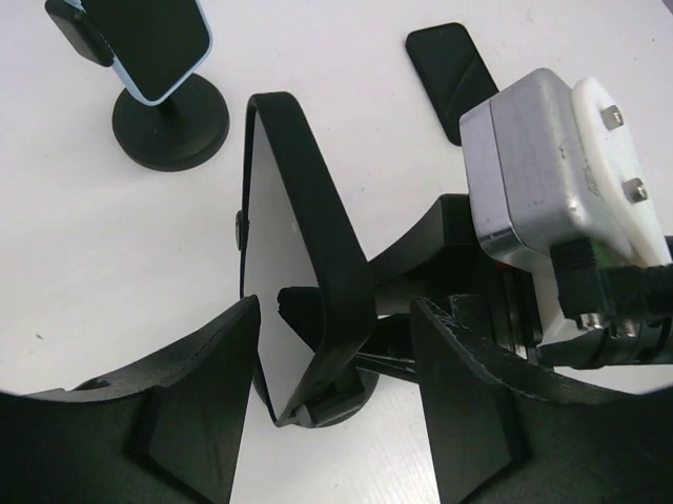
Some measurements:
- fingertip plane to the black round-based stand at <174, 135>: 26.0 centimetres.
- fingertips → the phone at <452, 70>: 40.7 centimetres.
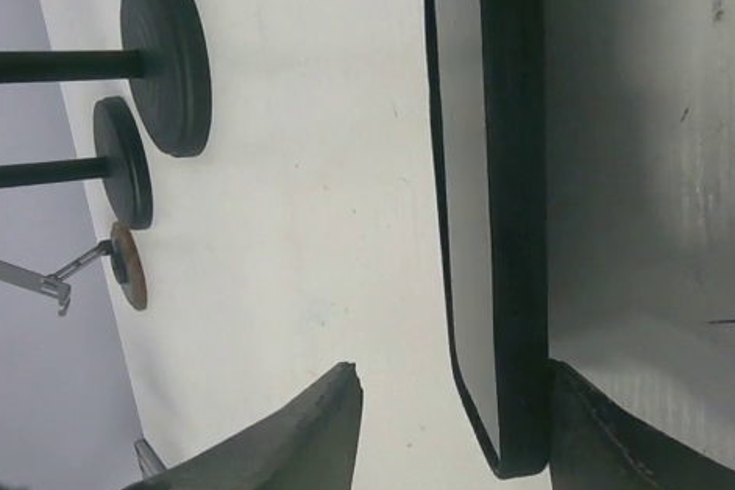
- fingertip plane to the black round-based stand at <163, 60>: 24.4 centimetres.
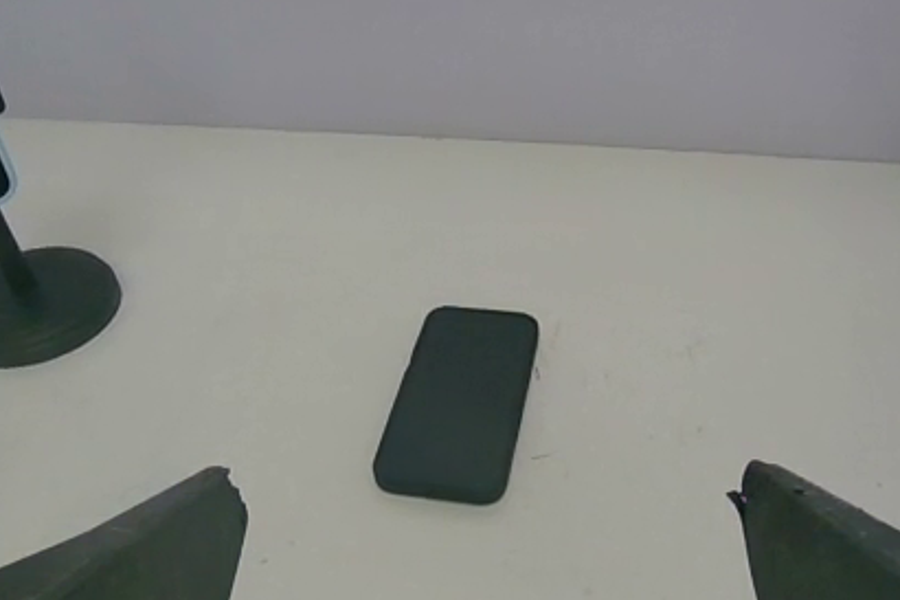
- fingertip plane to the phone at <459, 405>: 23.2 centimetres.
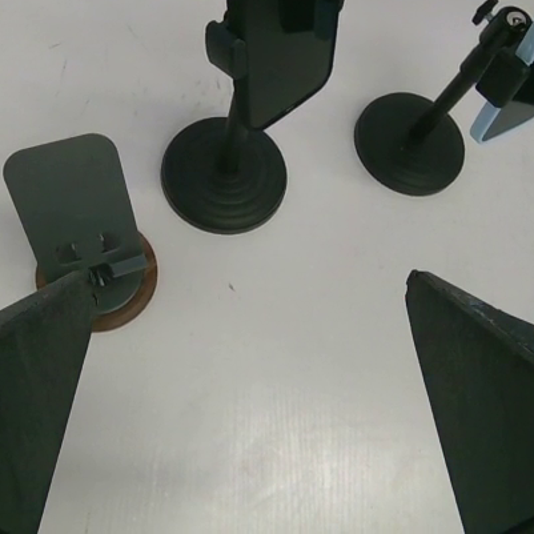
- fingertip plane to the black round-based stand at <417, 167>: 27.3 centimetres.
